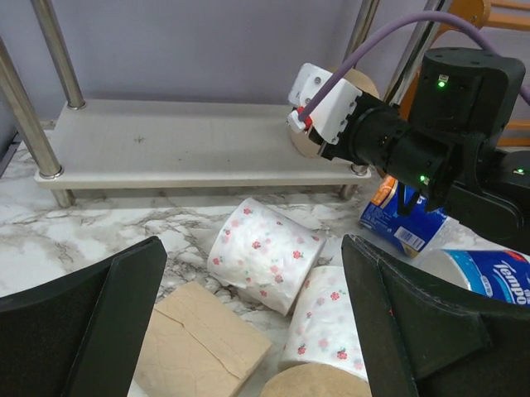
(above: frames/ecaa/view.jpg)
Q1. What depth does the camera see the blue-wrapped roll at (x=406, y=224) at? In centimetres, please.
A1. approx. 46.1 centimetres

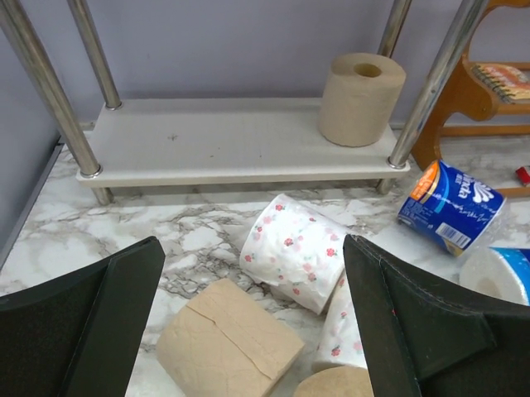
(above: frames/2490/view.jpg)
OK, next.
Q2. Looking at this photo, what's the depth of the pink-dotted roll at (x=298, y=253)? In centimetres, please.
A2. approx. 36.8 centimetres

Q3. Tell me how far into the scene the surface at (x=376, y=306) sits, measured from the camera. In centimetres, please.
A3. approx. 10.8 centimetres

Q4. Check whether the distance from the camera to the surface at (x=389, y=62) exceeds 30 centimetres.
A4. yes

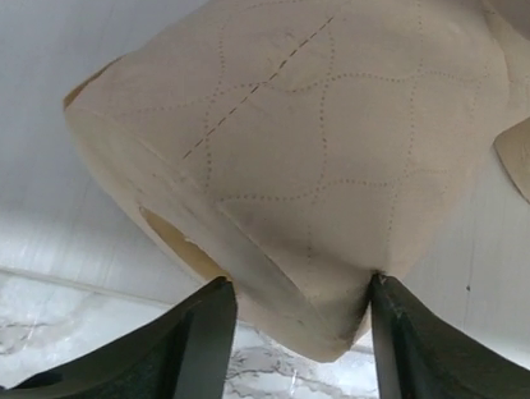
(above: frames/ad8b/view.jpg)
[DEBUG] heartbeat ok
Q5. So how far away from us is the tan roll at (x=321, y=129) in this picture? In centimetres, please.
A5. approx. 13.1 centimetres

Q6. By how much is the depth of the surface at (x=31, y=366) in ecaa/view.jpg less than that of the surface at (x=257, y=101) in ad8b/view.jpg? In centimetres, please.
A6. 6.1 centimetres

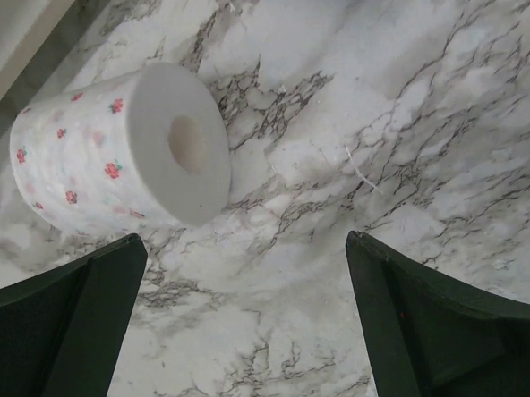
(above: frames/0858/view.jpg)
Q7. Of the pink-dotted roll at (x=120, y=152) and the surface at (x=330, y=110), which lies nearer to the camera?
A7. the pink-dotted roll at (x=120, y=152)

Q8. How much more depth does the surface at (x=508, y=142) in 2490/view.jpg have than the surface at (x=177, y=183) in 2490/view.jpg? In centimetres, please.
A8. approx. 18.5 centimetres

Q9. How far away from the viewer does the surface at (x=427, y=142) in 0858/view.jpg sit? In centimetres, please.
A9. approx. 22.6 centimetres

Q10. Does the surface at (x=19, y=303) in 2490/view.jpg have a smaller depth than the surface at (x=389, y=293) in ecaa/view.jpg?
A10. yes

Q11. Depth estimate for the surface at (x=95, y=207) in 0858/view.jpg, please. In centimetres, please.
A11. approx. 22.0 centimetres

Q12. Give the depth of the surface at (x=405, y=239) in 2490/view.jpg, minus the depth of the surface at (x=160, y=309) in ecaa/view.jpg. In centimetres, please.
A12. 19.4 centimetres

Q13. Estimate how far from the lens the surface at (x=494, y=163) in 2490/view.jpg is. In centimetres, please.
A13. approx. 61.5 centimetres

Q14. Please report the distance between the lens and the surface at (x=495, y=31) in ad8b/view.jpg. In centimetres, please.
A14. approx. 15.1 centimetres

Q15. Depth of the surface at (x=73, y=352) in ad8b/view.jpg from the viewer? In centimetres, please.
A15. approx. 25.3 centimetres

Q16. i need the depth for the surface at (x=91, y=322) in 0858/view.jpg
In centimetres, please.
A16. approx. 10.2 centimetres

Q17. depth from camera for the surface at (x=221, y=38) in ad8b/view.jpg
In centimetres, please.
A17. approx. 13.4 centimetres

